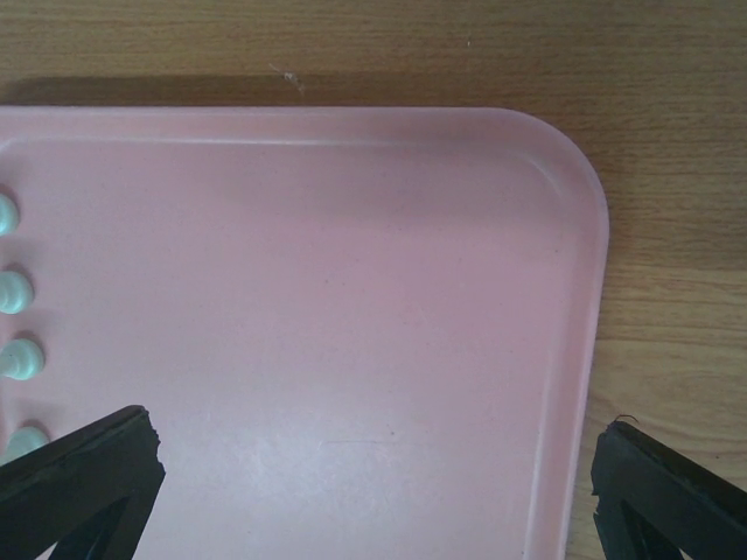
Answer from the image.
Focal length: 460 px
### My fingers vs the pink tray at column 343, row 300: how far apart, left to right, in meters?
left by 0.012

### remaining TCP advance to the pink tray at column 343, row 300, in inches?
2.4

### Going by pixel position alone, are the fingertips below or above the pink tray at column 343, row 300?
below

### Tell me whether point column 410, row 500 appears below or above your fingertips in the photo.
below

